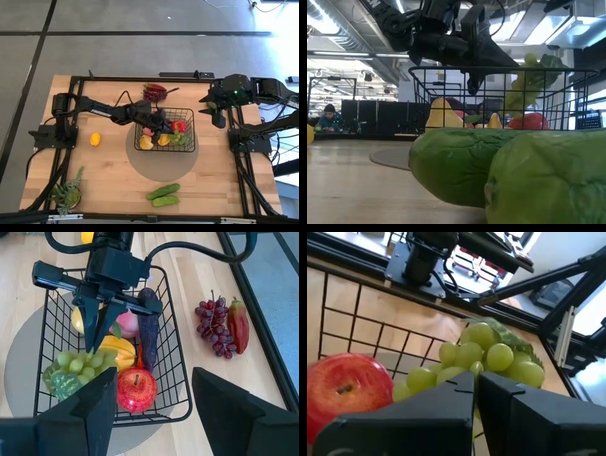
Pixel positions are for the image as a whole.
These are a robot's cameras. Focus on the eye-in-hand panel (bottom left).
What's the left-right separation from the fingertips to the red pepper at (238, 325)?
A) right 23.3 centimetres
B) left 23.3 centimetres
A) right 23.3 centimetres
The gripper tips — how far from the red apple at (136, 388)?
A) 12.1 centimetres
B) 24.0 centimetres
B) 24.0 centimetres
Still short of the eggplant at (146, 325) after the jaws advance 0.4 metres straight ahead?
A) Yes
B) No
B) No
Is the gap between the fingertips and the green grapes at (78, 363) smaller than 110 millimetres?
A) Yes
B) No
B) No
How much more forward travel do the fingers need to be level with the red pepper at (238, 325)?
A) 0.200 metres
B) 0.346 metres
B) 0.346 metres
